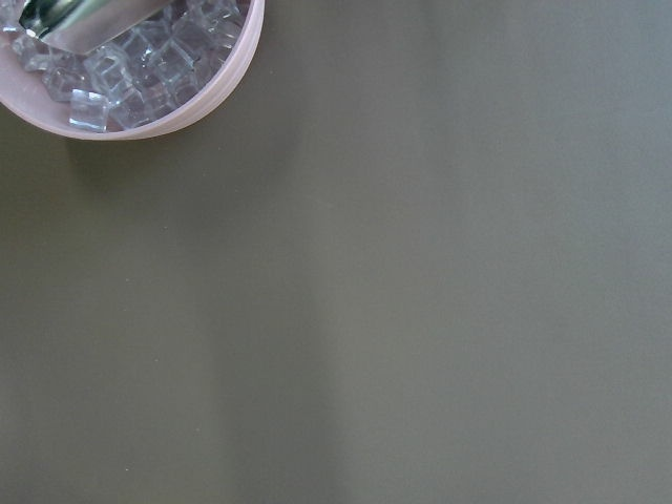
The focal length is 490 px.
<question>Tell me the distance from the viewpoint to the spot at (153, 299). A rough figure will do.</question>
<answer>39cm</answer>
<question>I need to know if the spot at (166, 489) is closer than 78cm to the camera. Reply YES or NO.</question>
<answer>YES</answer>
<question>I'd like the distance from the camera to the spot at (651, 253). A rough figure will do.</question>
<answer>34cm</answer>
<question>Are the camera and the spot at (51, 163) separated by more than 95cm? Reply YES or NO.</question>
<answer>NO</answer>
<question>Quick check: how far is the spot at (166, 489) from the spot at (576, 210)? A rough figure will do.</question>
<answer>38cm</answer>
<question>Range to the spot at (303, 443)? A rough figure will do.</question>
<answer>38cm</answer>
